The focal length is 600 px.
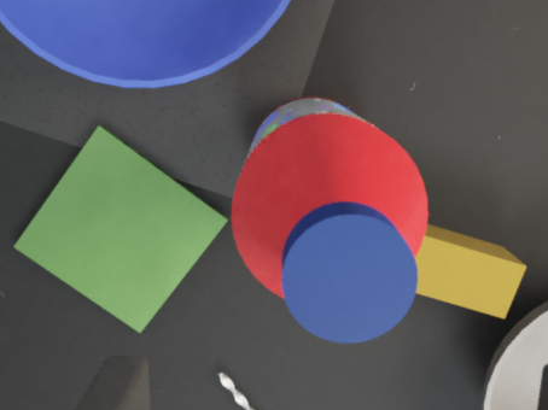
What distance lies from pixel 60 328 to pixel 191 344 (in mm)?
74

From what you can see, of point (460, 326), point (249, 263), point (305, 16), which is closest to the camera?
point (249, 263)

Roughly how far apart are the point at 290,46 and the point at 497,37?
10.5cm

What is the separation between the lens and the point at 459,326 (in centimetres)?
33.7

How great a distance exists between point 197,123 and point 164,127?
0.056 ft

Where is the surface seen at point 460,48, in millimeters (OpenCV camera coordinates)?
(95, -79, 303)

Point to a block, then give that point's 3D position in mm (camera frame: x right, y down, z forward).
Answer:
(467, 271), at (96, 33, 295)

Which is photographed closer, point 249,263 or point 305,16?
point 249,263

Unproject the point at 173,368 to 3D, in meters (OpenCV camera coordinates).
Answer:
(-0.058, 0.094, 0.345)

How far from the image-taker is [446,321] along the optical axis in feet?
1.104

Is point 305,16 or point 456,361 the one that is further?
point 456,361

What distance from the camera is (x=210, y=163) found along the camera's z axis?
0.318 metres

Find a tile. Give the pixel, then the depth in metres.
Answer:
[120,229], 0.322 metres

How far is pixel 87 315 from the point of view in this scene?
33.8 cm

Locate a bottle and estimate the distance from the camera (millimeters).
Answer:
[337, 242], 129 millimeters

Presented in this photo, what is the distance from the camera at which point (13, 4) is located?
0.879 ft

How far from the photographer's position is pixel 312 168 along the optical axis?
6.36 inches

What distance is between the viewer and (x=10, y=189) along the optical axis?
323 mm

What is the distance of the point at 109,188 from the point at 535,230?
0.230 metres

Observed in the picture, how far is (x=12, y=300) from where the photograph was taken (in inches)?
13.27
